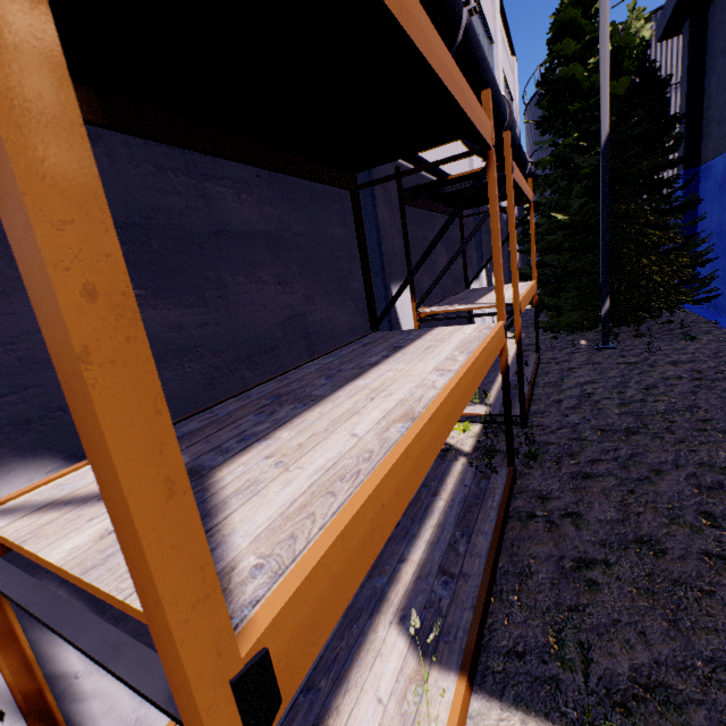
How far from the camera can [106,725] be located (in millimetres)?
2293

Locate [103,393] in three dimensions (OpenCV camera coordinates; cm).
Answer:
(-42, 5, 59)

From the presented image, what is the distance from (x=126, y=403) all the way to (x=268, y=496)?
1007mm

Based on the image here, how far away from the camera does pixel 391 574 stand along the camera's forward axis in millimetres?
3545

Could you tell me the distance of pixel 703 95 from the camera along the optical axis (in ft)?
42.6

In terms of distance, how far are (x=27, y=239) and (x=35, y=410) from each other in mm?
2051

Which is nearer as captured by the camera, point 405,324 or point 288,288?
point 288,288

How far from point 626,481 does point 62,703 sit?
18.9 feet

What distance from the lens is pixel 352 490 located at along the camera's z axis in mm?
1450

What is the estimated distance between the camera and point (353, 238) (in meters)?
5.14

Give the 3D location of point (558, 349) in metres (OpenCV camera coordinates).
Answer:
(5.96, -0.40, 11.06)

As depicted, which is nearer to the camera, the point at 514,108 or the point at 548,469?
the point at 548,469

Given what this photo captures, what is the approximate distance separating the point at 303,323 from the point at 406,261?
325 centimetres

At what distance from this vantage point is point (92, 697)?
223 cm

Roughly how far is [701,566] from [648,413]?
3.64 m

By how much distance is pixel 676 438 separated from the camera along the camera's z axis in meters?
5.45

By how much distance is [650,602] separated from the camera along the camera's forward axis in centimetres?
310

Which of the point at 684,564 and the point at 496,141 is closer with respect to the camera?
the point at 684,564

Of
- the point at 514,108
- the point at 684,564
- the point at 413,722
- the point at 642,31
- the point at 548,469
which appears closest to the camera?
the point at 413,722

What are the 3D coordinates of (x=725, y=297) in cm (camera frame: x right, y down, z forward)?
(1168, -210, 1170)

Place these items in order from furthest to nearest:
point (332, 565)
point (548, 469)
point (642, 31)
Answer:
point (642, 31) > point (548, 469) > point (332, 565)

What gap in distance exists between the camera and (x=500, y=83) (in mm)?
17234

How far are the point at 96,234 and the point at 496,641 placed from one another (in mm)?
3788
